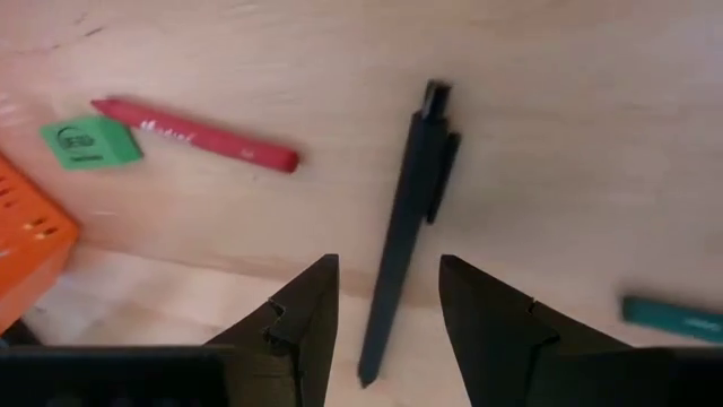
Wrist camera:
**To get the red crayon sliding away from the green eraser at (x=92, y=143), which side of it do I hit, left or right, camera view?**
Left.

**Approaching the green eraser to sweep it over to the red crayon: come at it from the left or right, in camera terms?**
Left.

